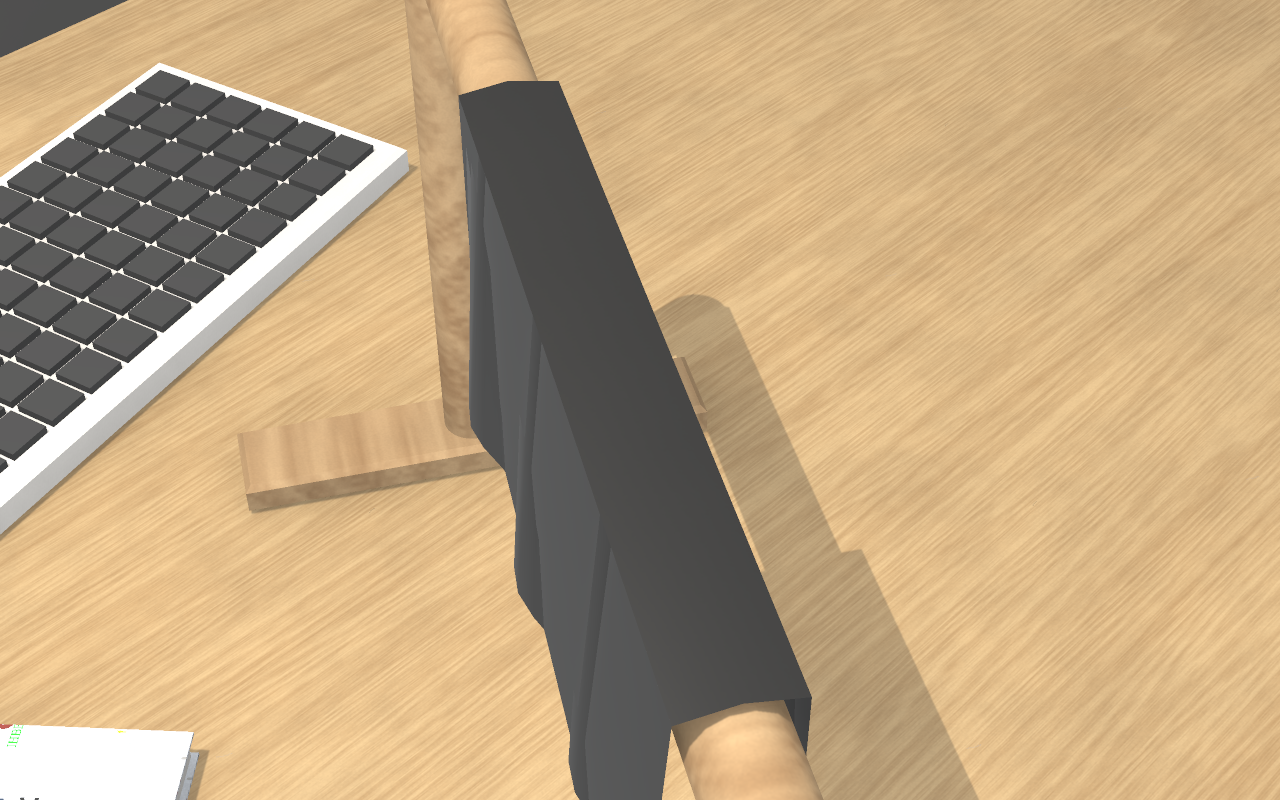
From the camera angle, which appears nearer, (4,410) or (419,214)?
(4,410)

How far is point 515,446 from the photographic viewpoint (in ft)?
1.423

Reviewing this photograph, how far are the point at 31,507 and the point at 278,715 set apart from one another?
13.0cm

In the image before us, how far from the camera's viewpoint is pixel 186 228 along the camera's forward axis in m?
0.730

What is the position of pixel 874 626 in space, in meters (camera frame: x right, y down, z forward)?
(0.075, 0.072, 0.606)

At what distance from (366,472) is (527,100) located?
234mm

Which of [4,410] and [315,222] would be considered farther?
[315,222]

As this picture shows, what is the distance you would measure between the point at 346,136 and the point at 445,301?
0.617 feet

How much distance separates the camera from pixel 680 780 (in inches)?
22.15

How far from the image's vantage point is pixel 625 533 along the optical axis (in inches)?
13.40

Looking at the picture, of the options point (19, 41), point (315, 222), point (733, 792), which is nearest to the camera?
point (733, 792)

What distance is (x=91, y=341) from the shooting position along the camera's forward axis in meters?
0.686

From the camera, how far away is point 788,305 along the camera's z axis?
72.3 cm

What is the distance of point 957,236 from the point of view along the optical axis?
2.475 feet

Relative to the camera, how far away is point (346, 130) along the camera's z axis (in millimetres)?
783

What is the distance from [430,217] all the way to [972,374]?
21.8cm

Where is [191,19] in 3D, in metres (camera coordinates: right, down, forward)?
(-0.205, -0.174, 0.872)

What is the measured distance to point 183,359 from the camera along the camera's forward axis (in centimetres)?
69.0

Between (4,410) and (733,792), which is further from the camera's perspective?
(4,410)

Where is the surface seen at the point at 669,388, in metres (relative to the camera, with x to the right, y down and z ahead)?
(0.006, -0.002, 0.368)

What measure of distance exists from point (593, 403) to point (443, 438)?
294mm

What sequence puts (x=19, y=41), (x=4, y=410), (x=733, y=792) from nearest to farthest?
(x=733, y=792)
(x=4, y=410)
(x=19, y=41)

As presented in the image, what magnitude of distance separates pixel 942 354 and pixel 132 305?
29.8 centimetres
